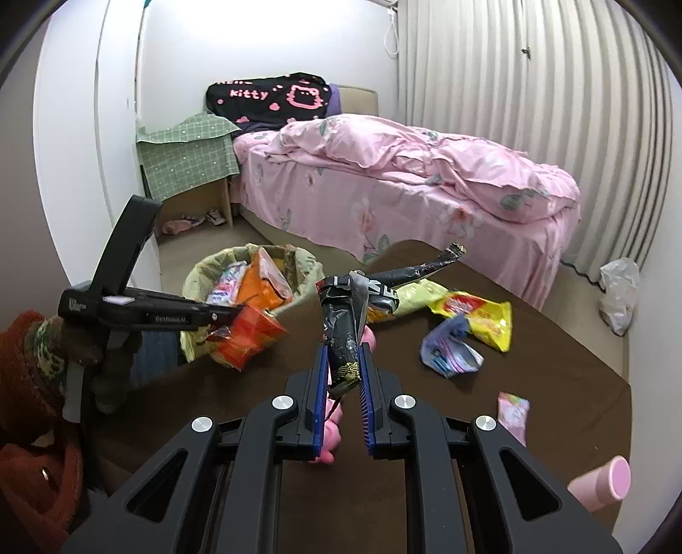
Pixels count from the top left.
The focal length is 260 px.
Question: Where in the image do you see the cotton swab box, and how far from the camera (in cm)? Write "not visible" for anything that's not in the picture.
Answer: not visible

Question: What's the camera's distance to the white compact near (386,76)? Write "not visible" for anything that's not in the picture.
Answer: not visible

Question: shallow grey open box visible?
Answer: No

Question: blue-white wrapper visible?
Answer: Yes

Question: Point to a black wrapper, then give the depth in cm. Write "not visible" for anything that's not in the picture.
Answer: (341,324), 12.3 cm

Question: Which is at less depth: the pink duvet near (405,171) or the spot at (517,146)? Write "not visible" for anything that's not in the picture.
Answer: The pink duvet near (405,171)

